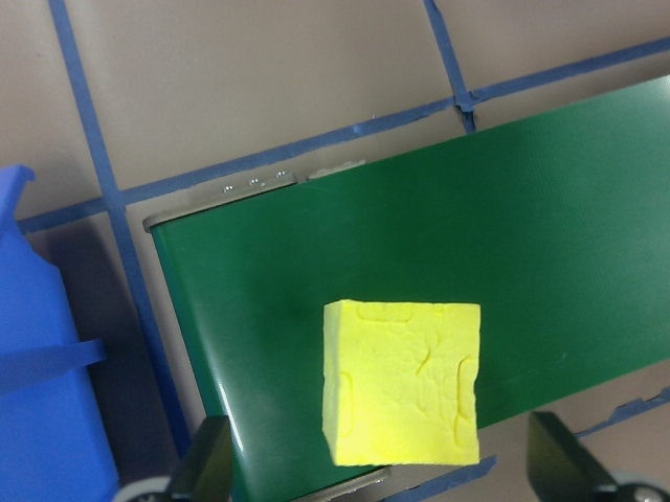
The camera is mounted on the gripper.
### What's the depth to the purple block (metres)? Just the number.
no purple block in view

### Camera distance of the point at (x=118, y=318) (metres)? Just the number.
0.302

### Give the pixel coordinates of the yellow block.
(x=400, y=382)

